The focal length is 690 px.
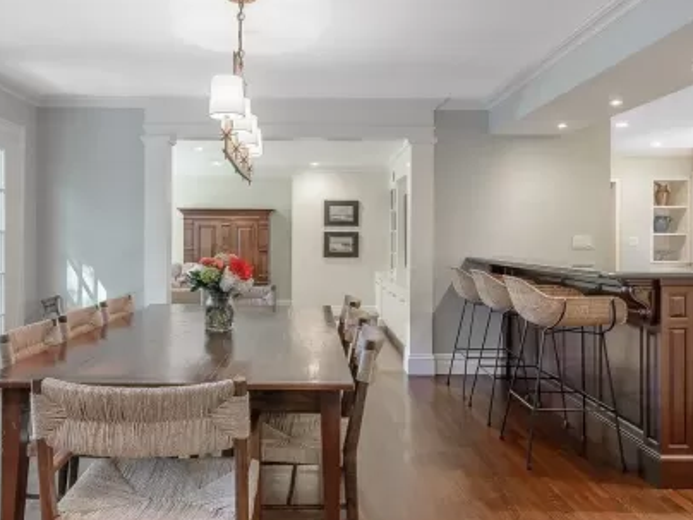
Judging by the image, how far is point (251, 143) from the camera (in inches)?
156

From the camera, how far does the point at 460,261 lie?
5946 millimetres

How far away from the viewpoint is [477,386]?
5544mm

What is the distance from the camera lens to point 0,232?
519cm

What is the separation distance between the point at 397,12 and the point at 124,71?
7.30 feet

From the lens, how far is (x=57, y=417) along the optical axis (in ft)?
5.53

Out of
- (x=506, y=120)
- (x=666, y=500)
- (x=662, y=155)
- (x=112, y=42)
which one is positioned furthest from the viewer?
(x=662, y=155)

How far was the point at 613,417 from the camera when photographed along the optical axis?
12.7ft

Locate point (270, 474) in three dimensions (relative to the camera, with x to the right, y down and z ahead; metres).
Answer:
(-0.38, 1.06, 3.41)

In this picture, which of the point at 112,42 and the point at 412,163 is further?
the point at 412,163

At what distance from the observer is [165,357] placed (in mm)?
2393

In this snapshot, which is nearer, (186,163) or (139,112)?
(139,112)

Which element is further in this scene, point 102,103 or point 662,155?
point 662,155

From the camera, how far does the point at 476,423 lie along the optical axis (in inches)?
174

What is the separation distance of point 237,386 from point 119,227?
14.6 feet

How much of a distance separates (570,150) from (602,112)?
0.96 metres

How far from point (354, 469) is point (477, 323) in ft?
11.9

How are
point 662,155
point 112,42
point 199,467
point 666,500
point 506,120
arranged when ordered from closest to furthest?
point 199,467, point 666,500, point 112,42, point 506,120, point 662,155

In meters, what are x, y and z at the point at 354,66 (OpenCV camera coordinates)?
(0.05, -1.32, 4.65)

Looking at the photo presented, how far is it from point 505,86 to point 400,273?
2.27m

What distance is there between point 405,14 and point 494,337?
3215 millimetres

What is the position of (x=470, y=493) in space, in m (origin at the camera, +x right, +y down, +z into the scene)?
(0.57, 1.07, 3.21)

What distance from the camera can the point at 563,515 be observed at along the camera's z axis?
2.97 meters
